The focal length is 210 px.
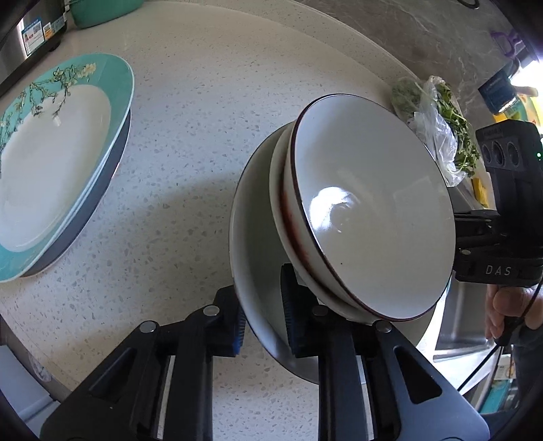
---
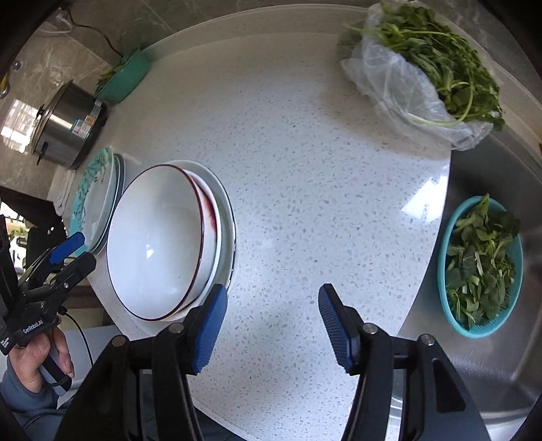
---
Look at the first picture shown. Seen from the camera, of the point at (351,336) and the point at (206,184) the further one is the point at (206,184).
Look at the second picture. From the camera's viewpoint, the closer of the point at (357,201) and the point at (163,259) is the point at (357,201).
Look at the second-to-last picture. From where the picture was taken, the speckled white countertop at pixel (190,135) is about 14.7 centimetres away.
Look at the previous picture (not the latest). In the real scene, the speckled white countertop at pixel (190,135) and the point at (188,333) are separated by 14.1 centimetres, point to point.
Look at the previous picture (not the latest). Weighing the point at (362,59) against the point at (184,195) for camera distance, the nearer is the point at (184,195).
